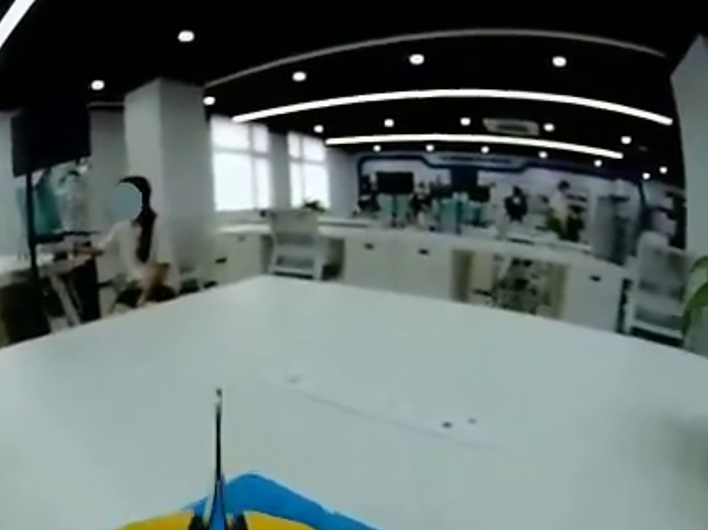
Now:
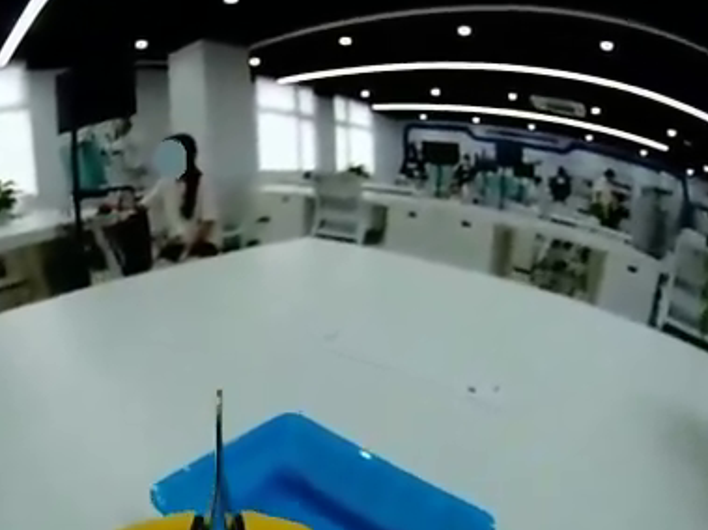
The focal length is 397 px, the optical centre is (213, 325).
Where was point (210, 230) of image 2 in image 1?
[166, 273]
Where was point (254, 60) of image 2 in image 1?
[209, 99]
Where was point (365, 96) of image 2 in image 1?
[319, 131]
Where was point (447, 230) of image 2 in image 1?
[405, 259]
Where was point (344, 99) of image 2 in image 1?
[298, 136]
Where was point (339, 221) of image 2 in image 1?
[296, 257]
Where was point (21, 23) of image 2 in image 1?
out of view
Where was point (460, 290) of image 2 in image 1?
[425, 319]
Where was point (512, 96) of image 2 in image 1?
[465, 120]
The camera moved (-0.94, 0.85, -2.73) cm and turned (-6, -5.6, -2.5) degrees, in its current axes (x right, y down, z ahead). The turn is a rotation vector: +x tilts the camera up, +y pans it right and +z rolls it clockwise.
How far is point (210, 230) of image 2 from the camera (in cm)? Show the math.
Same point in image 1: (166, 273)
Lens distortion: small
Corrected for the turn = (166, 273) rotated by (6, 5.6, 2.5) degrees = (208, 229)
Parallax in x = 208 - 210 = -2 px, too small to triangulate
Estimated depth: about 219.1 cm
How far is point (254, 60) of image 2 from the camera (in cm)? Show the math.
Same point in image 1: (209, 99)
Lens distortion: too large to triangulate
Estimated depth: about 410.6 cm
